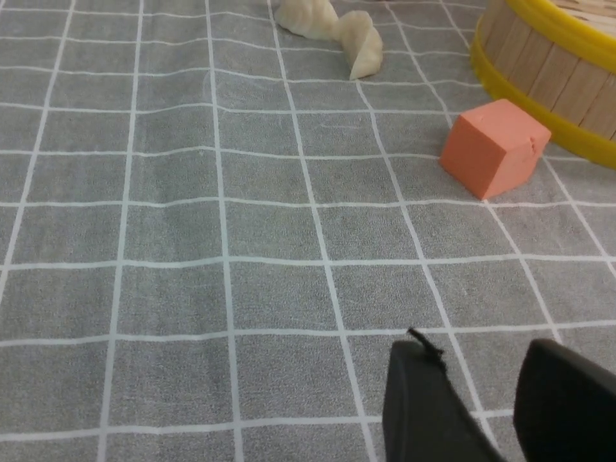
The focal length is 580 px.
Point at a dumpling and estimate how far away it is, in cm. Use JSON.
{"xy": [355, 33], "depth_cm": 41.8}
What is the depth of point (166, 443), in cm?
21.2
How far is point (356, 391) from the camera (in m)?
0.232
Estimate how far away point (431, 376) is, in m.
0.100
